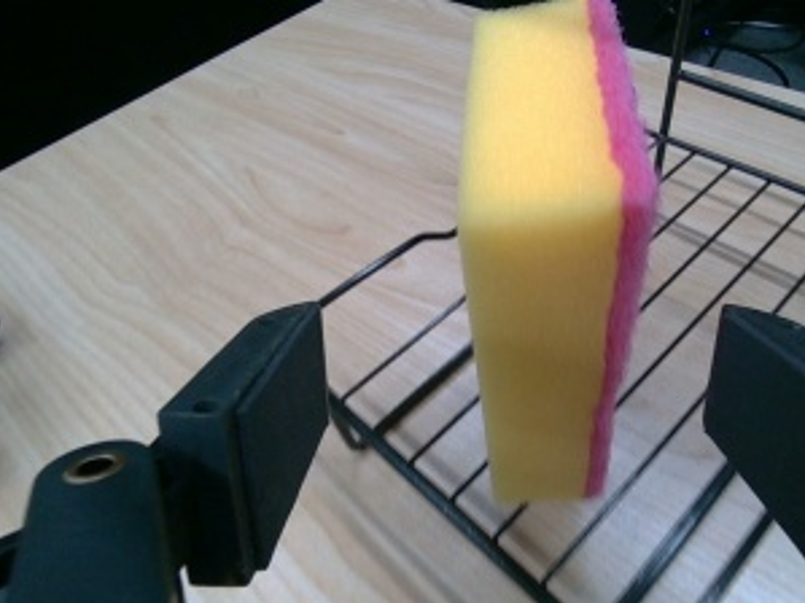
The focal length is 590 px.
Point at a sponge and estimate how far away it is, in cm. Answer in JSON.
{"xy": [539, 270], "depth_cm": 9.2}
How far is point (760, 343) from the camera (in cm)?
8.6
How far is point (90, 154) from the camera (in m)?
0.391
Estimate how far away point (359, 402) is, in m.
0.239
